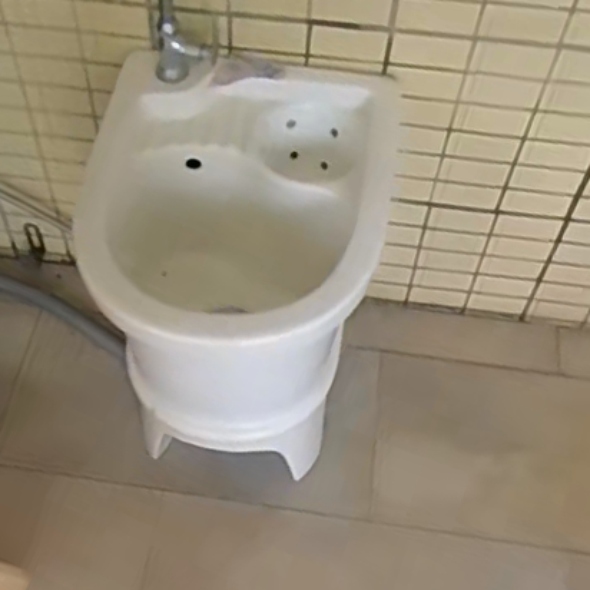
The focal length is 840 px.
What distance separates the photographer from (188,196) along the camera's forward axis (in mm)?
1157

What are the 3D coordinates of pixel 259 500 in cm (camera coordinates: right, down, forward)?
(-5.7, 32.9, 135.1)

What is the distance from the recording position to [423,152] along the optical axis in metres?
1.246

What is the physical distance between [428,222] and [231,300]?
0.351m

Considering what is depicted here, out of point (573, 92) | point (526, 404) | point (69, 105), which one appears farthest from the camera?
point (526, 404)

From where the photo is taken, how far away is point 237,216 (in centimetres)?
118.2

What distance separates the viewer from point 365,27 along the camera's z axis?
42.38 inches

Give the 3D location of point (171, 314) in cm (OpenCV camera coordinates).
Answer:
(-13.8, 2.1, 92.6)

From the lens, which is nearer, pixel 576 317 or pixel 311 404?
pixel 311 404

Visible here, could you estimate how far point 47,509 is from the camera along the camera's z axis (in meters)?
1.317

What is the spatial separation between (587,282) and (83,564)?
94.4 centimetres

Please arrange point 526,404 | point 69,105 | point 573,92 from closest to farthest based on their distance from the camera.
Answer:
point 573,92 < point 69,105 < point 526,404

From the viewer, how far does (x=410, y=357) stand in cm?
147.8

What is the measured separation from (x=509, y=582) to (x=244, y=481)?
0.421 metres

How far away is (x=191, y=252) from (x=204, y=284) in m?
0.058

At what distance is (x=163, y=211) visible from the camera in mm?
1179

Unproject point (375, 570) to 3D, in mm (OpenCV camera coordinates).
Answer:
(115, 396, 1226)

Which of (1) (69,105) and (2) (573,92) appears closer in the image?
(2) (573,92)

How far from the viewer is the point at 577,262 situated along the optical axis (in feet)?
4.657

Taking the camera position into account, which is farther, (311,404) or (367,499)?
(367,499)

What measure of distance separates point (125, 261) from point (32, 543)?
18.48 inches

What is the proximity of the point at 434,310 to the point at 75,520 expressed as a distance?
2.438 ft

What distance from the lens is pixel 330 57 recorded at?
3.666ft
